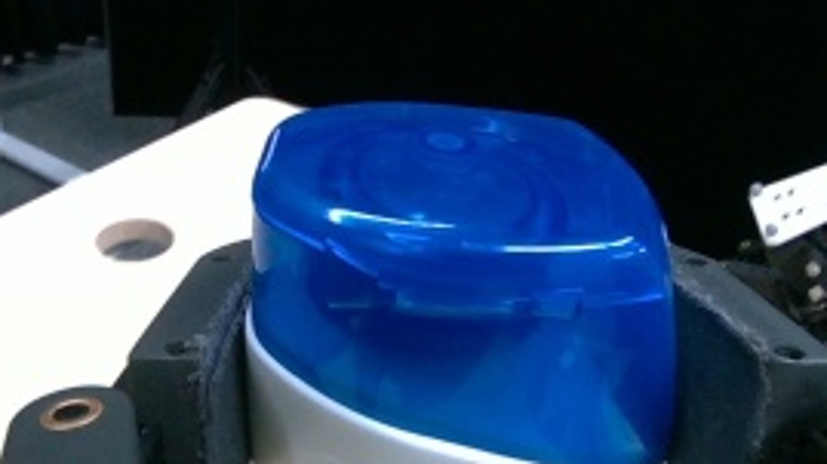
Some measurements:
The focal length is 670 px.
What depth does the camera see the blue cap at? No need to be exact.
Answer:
7 cm
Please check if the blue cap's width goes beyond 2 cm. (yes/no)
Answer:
Yes
